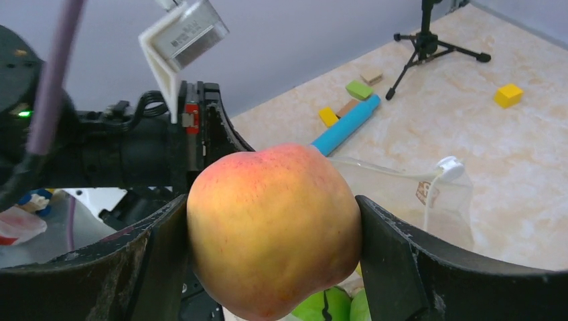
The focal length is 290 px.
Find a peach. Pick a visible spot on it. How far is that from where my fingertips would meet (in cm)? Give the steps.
Where the fingertips would meet: at (276, 202), depth ≈ 14.9 cm
Peach: at (274, 227), depth ≈ 10.5 cm
Ahead = object depth − fingertip depth = 10.5 − 14.9 = -4.4 cm
Right of the fingertips ≈ 0.1 cm
Down from the fingertips ≈ 0.3 cm
Straight-line distance = √(ahead² + right² + down²) = √((-4.4)² + 0.1² + 0.3²) = 4.4 cm
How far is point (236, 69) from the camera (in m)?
0.635
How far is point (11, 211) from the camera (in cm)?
56.1
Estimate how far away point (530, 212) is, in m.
0.372
